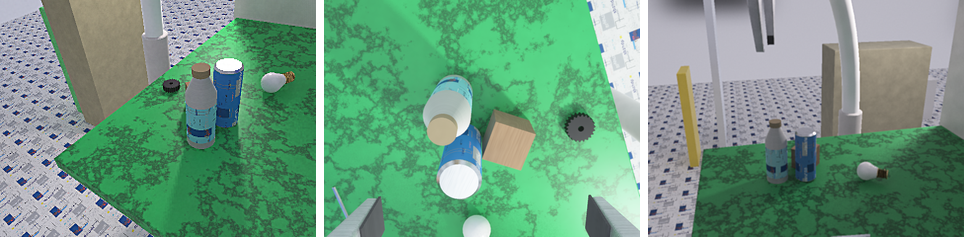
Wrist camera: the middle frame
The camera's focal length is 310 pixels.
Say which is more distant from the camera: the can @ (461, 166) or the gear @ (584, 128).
the gear
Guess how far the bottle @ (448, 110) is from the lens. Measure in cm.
33 centimetres
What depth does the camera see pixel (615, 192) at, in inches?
20 inches
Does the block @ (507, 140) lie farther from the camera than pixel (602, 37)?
no
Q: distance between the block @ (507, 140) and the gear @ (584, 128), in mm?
127 millimetres
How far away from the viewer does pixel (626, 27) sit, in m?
1.31 metres
